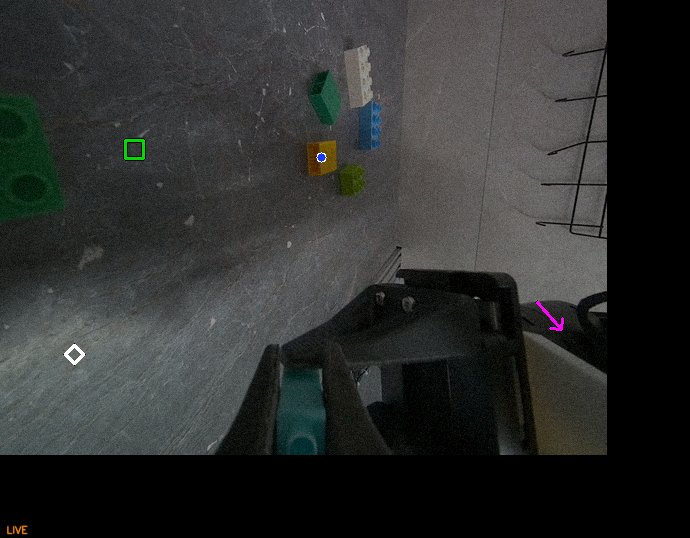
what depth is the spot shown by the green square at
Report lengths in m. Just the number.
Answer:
0.128
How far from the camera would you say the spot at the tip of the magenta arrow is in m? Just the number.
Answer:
0.138
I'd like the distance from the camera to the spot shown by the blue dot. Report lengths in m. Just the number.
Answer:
0.259
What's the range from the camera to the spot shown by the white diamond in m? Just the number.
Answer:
0.119
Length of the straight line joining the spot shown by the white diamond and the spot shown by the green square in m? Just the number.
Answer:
0.094
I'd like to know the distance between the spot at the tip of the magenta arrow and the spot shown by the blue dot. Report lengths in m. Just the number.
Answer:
0.207
